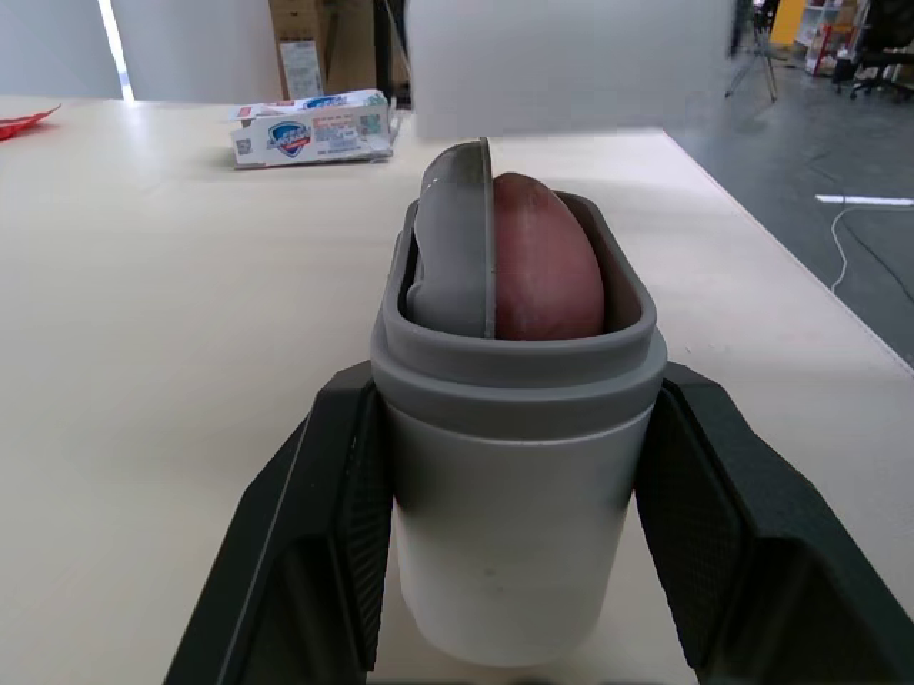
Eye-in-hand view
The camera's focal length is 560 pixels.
Give me the depth of the soap case at (x=507, y=530). In centimetres, please. Leave out the unit.
7.9

Give me the longest visible dimension of the soap pack at (x=312, y=127). In centimetres, please. Leave out the unit.
10.8

I want to know how far the soap pack at (x=312, y=127) is from the soap bar at (x=550, y=263). In centimetres, please. Leave out the unit.
36.0

How far from the camera would you say the soap bar at (x=550, y=263) is in centimetres? Leave out the unit.
7.8

What's the camera depth reading for the soap pack at (x=312, y=127) in centimetres? Leave out the unit.
38.9

